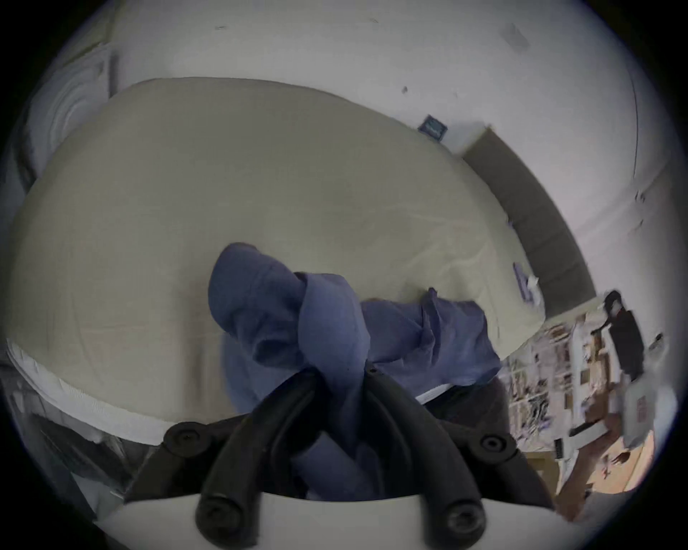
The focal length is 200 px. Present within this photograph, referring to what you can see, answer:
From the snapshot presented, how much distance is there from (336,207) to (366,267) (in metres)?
0.124

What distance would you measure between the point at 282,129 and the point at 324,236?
1.116 ft

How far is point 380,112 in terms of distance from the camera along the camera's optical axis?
0.868 meters

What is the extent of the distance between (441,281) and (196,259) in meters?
0.426

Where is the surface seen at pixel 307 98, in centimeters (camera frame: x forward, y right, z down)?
(58.7, -14.3, -69.5)

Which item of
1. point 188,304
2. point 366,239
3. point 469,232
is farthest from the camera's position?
point 469,232

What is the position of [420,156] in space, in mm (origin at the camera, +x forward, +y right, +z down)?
(681, 304, -474)

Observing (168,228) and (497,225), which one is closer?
(168,228)

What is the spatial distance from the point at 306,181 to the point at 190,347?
12.96 inches

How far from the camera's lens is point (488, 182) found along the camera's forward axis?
0.883 meters

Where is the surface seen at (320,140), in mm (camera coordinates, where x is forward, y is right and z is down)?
(443, -59, -347)

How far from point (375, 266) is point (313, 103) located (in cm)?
69.4

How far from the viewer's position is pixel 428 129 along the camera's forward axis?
3.184 feet

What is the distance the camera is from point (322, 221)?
324 mm

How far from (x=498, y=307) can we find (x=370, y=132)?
0.702m

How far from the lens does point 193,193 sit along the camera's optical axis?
248 mm

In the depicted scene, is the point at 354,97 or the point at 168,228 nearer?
the point at 168,228

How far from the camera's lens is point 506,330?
43.9 centimetres

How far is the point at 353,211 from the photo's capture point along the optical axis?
365mm

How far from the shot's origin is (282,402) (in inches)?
2.66

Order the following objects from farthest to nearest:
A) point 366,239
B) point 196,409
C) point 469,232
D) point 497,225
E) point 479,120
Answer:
1. point 479,120
2. point 497,225
3. point 469,232
4. point 366,239
5. point 196,409

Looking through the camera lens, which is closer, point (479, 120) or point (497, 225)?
point (497, 225)

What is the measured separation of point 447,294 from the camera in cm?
38.3
